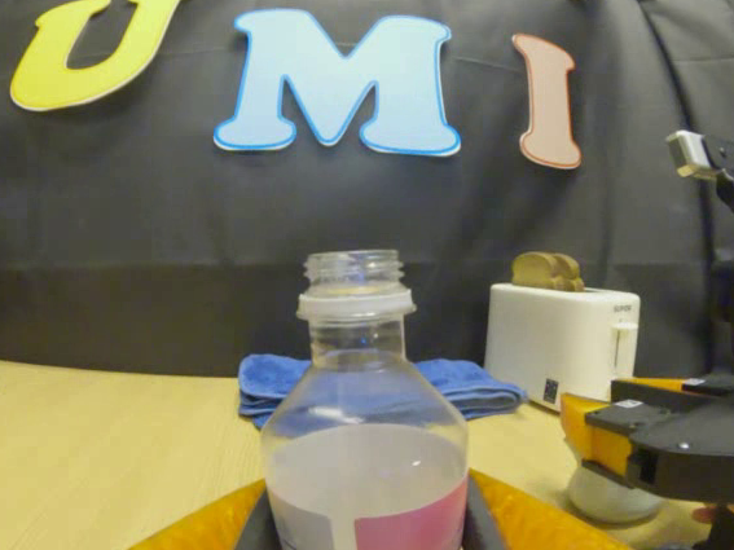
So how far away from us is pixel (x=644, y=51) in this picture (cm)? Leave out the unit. 67.3
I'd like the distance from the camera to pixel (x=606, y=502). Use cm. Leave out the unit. 20.8
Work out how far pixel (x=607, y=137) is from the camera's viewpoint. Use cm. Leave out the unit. 66.6
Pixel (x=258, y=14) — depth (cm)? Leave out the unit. 55.3
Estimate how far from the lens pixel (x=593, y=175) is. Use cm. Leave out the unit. 66.2
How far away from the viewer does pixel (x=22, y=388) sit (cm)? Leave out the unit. 41.1
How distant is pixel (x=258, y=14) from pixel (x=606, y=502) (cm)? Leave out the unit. 83.8
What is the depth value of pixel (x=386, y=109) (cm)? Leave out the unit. 59.4
